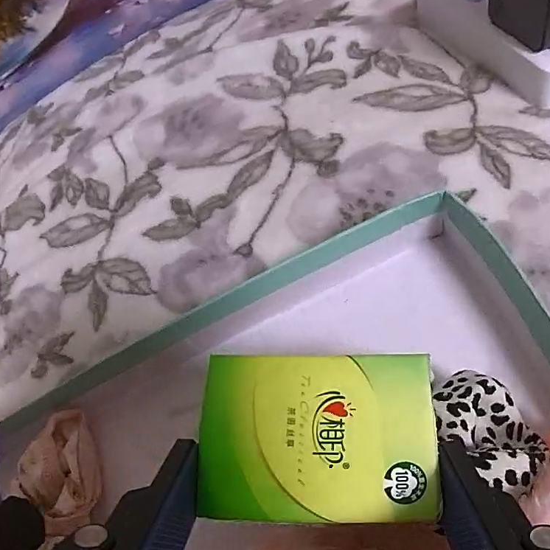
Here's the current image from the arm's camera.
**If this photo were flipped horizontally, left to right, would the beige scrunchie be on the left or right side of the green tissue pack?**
right

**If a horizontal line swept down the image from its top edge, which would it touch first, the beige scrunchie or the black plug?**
the black plug

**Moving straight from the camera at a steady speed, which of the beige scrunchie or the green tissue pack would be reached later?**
the beige scrunchie

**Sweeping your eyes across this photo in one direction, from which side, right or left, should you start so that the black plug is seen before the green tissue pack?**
right

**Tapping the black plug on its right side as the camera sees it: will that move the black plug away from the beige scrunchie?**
no

